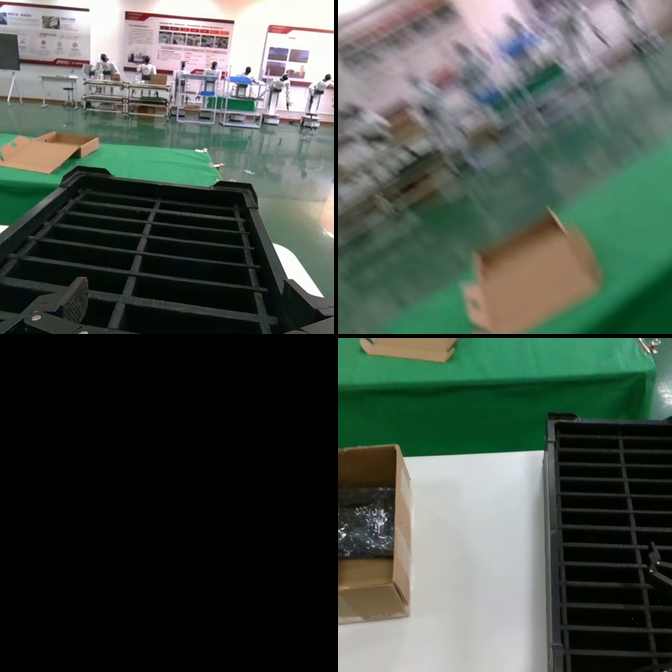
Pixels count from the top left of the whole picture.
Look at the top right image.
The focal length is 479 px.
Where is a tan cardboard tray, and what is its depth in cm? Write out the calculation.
Location: (531, 278)
Endpoints: (466, 311), (587, 242)
Size in the image = √((587 − 466)² + (311 − 242)²) = 139 px
Actual size ≈ 29.8 cm
Distance from the camera = focal length × actual size / size in the image = 479 × 29.8 / 139 = 102.7 cm
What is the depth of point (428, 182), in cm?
687.0
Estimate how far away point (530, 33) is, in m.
7.046
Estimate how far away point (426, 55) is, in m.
6.926
